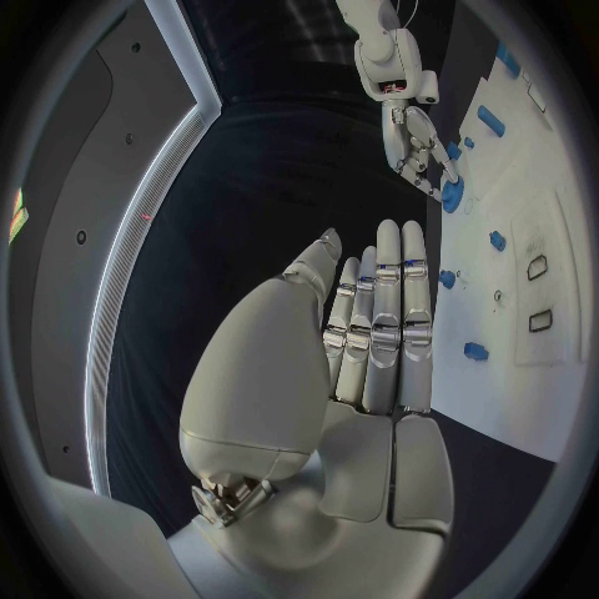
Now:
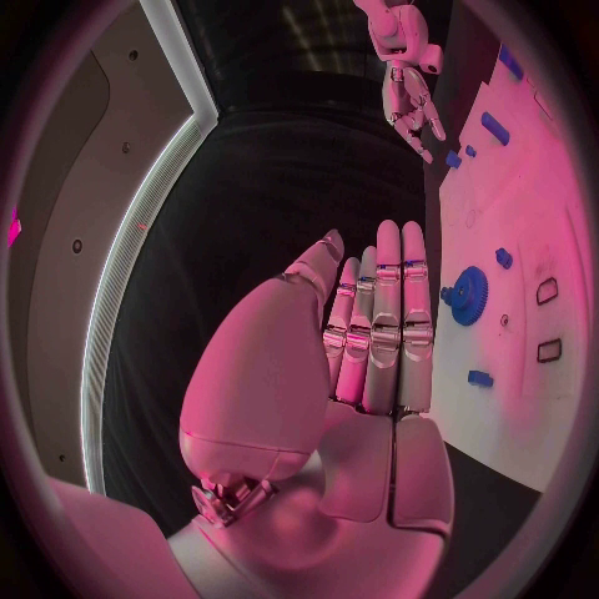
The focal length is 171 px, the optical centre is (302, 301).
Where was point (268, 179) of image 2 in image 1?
[272, 170]
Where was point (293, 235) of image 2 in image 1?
[297, 224]
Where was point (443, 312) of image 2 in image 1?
[442, 294]
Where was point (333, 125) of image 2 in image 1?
[336, 118]
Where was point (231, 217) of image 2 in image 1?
[235, 207]
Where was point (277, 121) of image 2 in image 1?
[281, 114]
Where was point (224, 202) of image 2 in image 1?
[227, 192]
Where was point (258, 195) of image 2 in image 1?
[262, 185]
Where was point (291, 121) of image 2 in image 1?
[294, 114]
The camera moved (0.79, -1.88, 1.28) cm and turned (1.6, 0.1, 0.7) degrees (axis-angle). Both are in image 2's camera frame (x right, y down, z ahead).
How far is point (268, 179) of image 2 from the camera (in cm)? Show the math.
In image 1: (272, 170)
Lens distortion: too large to triangulate
Depth ≈ 75.9 cm
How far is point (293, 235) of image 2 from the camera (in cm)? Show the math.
In image 1: (297, 224)
Lens distortion: too large to triangulate
Depth ≈ 68.1 cm
